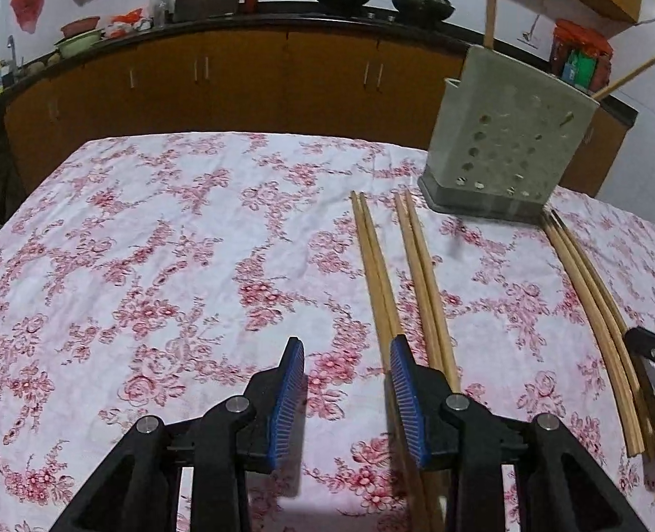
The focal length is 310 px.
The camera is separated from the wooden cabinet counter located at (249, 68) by 111.5cm.
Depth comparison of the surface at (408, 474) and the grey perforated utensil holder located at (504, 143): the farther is the grey perforated utensil holder located at (504, 143).
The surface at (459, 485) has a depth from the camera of 5.0cm.
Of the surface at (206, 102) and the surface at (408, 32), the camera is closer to the surface at (408, 32).
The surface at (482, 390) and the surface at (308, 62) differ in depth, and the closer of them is the surface at (482, 390).
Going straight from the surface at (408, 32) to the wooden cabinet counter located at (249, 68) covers 69.0cm.
